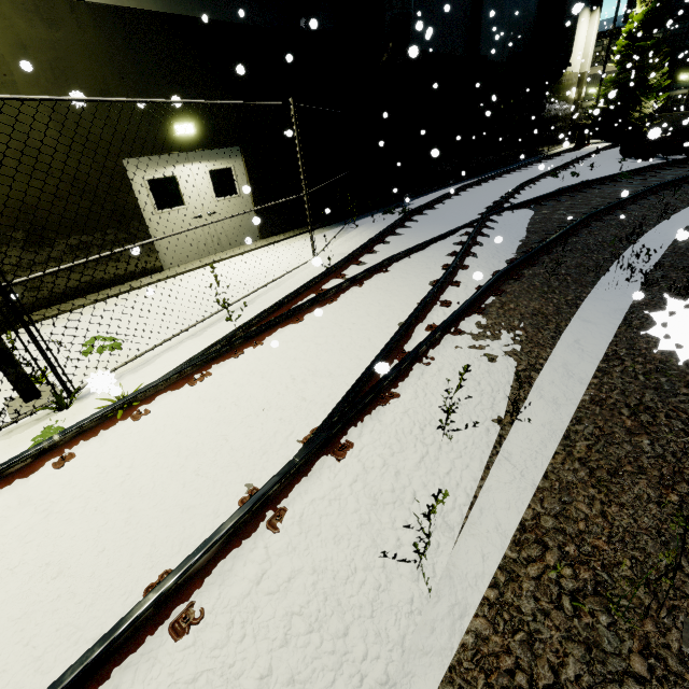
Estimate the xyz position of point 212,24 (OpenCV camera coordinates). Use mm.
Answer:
(-3024, -7343, 7898)

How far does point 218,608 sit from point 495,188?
15084 millimetres

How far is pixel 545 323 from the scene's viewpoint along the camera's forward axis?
4555 millimetres

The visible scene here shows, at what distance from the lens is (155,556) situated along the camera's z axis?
2.28 metres

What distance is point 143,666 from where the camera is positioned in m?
1.78

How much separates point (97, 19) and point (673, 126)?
1571 inches

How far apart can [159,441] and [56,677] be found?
1.68m

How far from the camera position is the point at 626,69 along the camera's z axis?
25203 mm

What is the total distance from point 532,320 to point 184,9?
9.56m

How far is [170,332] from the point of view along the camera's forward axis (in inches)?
223

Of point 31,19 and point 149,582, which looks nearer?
point 149,582

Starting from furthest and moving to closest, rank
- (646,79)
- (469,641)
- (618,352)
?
1. (646,79)
2. (618,352)
3. (469,641)

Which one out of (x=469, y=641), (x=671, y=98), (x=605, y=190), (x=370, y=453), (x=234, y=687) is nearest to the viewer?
(x=234, y=687)

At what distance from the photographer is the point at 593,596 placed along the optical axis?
6.31 feet

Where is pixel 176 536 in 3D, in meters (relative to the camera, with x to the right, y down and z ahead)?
(-1.16, 1.32, 2.37)

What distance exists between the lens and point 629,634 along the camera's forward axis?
1.75 meters

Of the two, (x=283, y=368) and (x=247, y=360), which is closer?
(x=283, y=368)

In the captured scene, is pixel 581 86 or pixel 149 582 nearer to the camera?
pixel 149 582

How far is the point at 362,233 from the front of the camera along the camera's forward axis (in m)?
9.23

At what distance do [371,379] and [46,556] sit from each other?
9.36 feet

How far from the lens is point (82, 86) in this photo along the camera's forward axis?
6.59 metres

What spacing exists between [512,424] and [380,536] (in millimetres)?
1642

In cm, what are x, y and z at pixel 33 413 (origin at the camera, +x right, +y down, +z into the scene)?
(-371, 83, 412)
